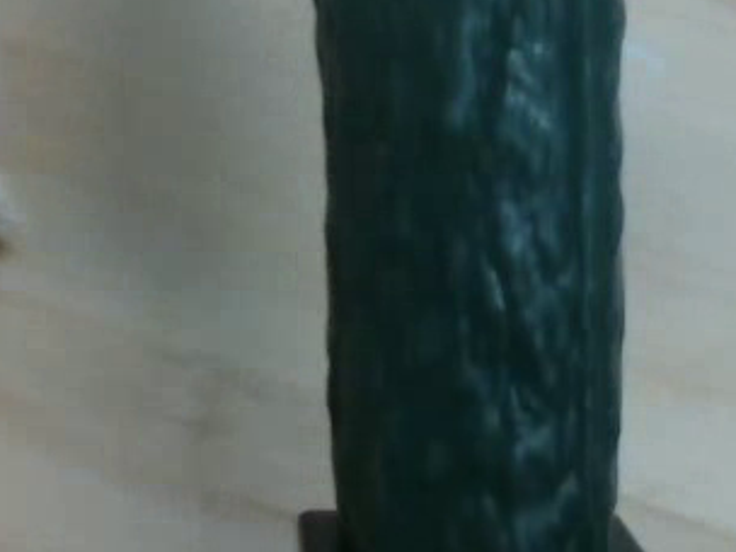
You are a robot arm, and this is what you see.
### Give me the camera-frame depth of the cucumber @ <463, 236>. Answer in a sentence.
The z-distance from the camera to the cucumber @ <463, 236> is 14.8 centimeters.

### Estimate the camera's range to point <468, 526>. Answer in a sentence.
Point <468, 526> is at a depth of 15.0 centimeters.

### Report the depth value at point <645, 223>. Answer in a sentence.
The estimated depth of point <645, 223> from the camera is 29.1 centimeters.

